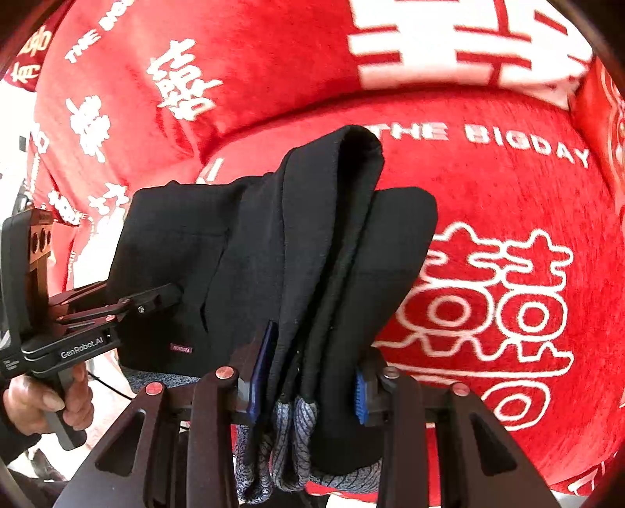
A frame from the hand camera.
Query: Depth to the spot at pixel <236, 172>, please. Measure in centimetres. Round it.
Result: About 30 cm.
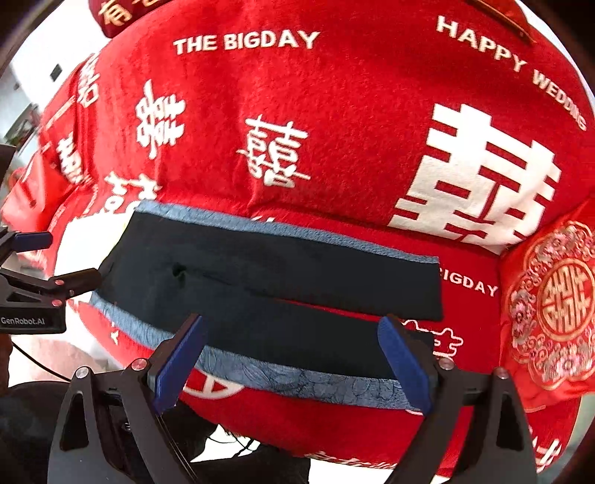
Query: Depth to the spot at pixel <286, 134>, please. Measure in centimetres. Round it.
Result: About 36 cm.
